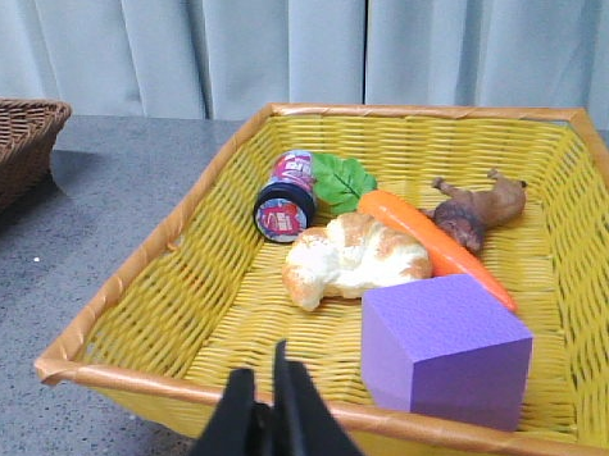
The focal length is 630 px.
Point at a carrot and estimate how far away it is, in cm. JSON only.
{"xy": [385, 205], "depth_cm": 46.6}
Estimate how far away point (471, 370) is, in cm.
29.0
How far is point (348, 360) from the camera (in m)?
0.377
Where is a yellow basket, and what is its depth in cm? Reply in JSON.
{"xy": [194, 308], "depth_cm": 40.5}
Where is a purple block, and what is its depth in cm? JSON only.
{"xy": [445, 351], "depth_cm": 28.5}
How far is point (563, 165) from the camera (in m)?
0.509
